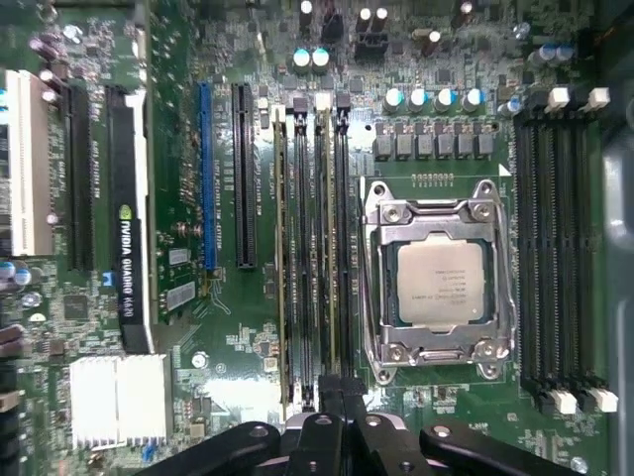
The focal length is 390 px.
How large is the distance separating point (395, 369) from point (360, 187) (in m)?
0.09

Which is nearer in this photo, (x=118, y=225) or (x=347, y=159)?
(x=118, y=225)

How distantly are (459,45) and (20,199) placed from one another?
22.8cm

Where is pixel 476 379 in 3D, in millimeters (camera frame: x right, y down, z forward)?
(84, 70, 202)

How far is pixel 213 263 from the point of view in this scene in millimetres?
194

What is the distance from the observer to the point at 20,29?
0.633ft

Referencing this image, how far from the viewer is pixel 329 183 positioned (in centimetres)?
19.8

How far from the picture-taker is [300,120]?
18.4 centimetres

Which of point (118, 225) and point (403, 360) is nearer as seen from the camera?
point (118, 225)

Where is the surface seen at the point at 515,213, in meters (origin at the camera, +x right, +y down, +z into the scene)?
(0.104, -0.016, 0.203)

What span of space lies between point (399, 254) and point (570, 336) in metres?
0.10

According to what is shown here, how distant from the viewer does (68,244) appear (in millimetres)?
189

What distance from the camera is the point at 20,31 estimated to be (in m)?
0.19

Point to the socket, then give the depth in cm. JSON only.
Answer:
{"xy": [442, 283], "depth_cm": 19.4}

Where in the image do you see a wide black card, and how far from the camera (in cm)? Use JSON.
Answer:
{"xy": [129, 217], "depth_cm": 12.8}

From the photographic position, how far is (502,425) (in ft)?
0.67

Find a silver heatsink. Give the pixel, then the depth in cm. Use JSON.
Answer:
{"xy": [116, 397], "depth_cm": 18.6}

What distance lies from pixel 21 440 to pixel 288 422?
16.6 centimetres

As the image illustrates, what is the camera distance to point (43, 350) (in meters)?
0.19

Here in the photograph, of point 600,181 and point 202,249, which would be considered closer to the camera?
point 202,249
